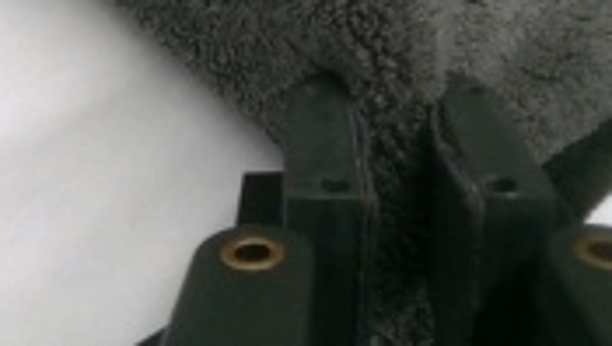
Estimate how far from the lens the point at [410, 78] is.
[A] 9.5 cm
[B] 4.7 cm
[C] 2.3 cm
A
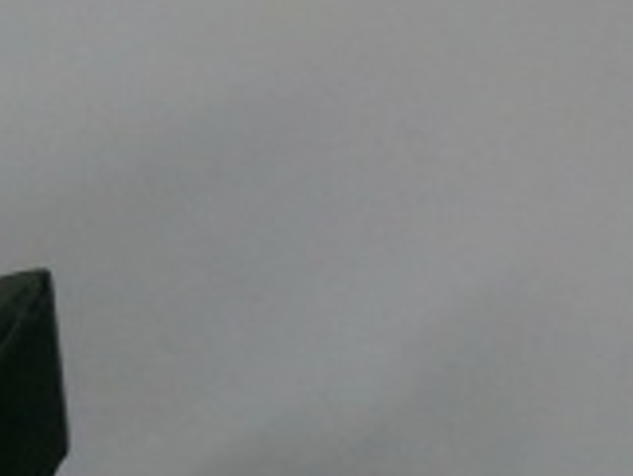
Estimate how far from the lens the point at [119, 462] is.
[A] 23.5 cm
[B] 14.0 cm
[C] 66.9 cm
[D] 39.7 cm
B
